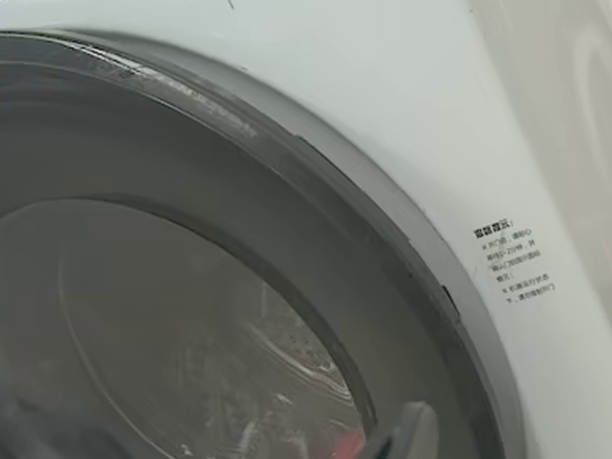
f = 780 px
<question>In this picture, how far from the camera is the spot at pixel (250, 63), in centimeters? Round it.</question>
<answer>approx. 43 centimetres</answer>
<question>Okay, how far behind the spot at pixel (458, 354) does the spot at pixel (106, 407) sit, in centimeters? Round it.</question>
<answer>approx. 28 centimetres</answer>
<question>Estimate, in the real 3D scene, the distance from the spot at pixel (430, 157) to the spot at pixel (458, 354). Give it in centimeters. Round it.</question>
<answer>approx. 10 centimetres</answer>
<question>Which object, the spot at pixel (430, 157) or the spot at pixel (25, 398), has more distance to the camera?</question>
<answer>the spot at pixel (25, 398)</answer>
<question>What is the depth value of the spot at pixel (557, 126), in centimeters? Round it.</question>
<answer>approx. 42 centimetres</answer>
<question>How far away does the spot at pixel (430, 112) sit from the point where this was shot, in centimeters? Round it.</question>
<answer>approx. 39 centimetres</answer>
<question>What's the 3D distance the spot at pixel (557, 126) to the spot at pixel (430, 112), in centimeters? Round it.</question>
<answer>approx. 8 centimetres</answer>
